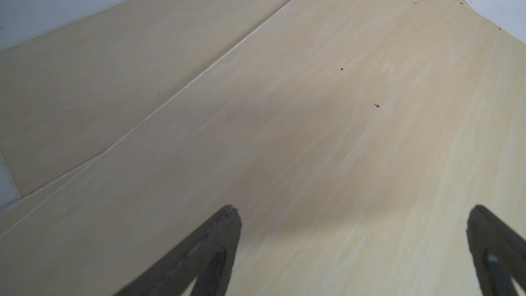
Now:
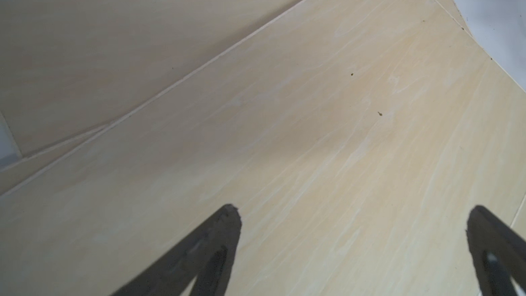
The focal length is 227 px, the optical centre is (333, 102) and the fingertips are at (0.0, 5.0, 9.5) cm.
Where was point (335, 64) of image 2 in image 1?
[323, 62]
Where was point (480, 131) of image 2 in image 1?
[499, 109]
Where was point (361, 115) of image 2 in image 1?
[355, 109]
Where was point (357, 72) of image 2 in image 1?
[347, 66]
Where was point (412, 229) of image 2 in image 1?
[429, 231]
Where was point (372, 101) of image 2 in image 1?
[367, 94]
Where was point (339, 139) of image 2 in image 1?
[333, 139]
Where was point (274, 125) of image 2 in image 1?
[264, 132]
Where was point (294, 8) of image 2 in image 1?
[276, 15]
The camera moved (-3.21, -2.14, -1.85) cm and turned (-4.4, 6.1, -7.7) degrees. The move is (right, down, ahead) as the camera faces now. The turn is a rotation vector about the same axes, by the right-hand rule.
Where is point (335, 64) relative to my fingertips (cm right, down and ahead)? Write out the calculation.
Match in image 1: (323, 62)
Lens distortion: small
Corrected for the turn = (323, 62) rotated by (4.4, -6.1, 7.7) degrees = (305, 41)
Disparity in x = 305 - 335 = -30 px
Pixels from centre = 305 - 333 = -28 px
Depth = (focal length * move right - pixels from centre * move ahead) / disparity = (227 * (-3.21) - (-28) * (-1.85)) / (-30) = (-728.67 - 51.8) / (-30) = -780.47 / (-30) = 26.0 cm
Right of the camera ~ 0.2 cm
Down from the camera ~ -4.1 cm
Offset = (right, down, depth) - fingertips = (0.2, -4.1, 26.0) - (0.0, 5.0, 9.5) = (0.2, -9.1, 16.5) cm
Would closing now pinch that exact spot? no
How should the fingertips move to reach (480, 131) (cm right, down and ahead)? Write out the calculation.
Match in image 1: (499, 109)
Lens distortion: small, but non-square pixels can throw off triangulation
Depth by eye ~ 28.4 cm
Right of the camera ~ 18.4 cm
Down from the camera ~ 3.3 cm
Offset = (right, down, depth) - fingertips = (18.4, 3.3, 28.4) - (0.0, 5.0, 9.5) = (18.4, -1.7, 18.9) cm
Would closing now pinch that exact spot? no
